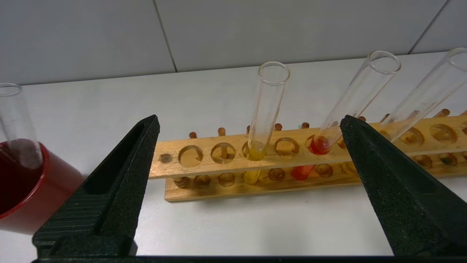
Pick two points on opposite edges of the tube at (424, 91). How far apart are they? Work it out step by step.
Real span ~ 1.9 cm
Endpoints: (417, 84), (438, 104)
Span in pixels = sqrt((438 - 417)**2 + (104 - 84)**2) = 29 px
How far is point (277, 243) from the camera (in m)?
0.258
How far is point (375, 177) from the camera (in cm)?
9.2
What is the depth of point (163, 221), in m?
0.274
